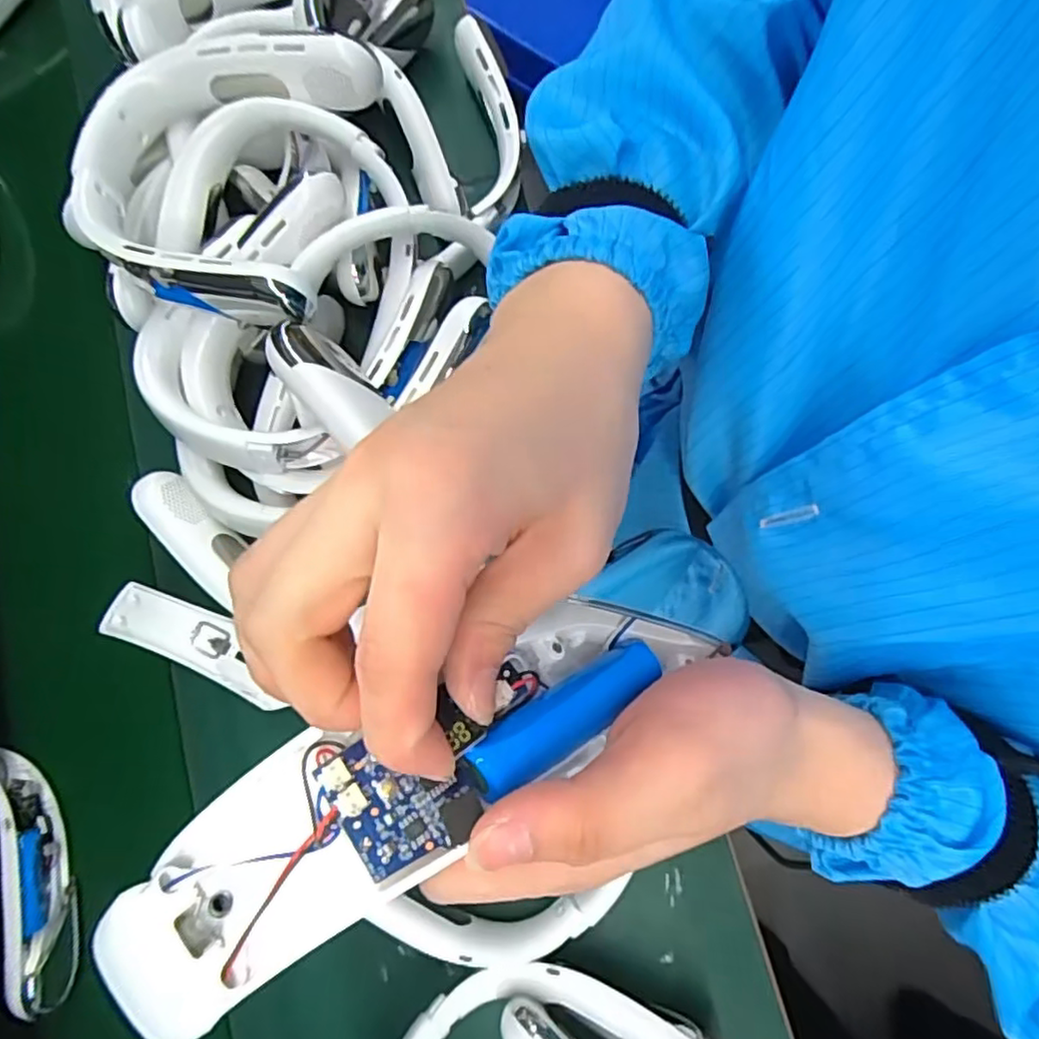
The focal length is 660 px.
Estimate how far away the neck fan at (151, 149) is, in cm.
45.8
